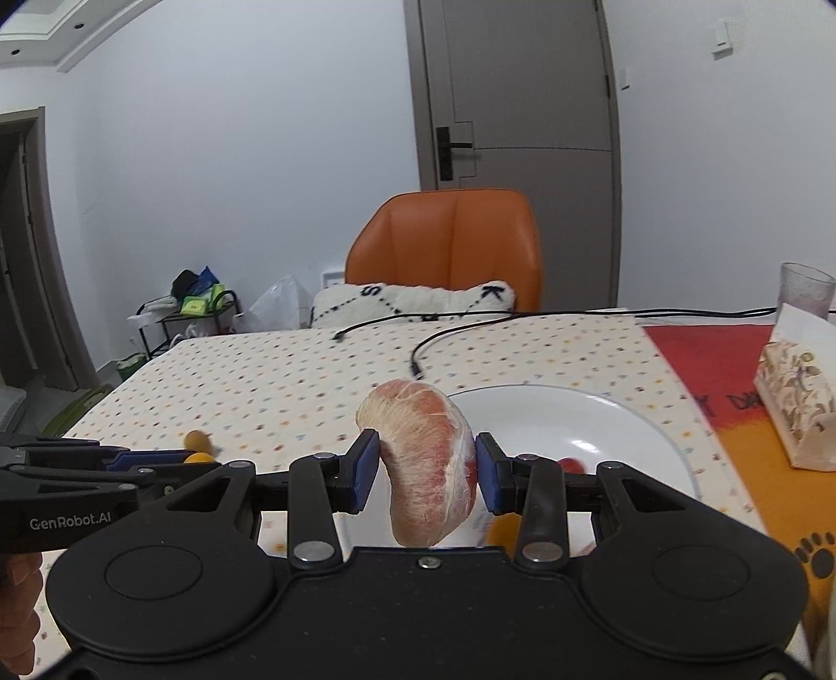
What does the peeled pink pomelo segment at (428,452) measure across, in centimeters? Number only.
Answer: 3.0
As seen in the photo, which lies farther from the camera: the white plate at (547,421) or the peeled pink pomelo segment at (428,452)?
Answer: white plate
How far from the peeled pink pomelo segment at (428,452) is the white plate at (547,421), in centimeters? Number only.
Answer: 18.3
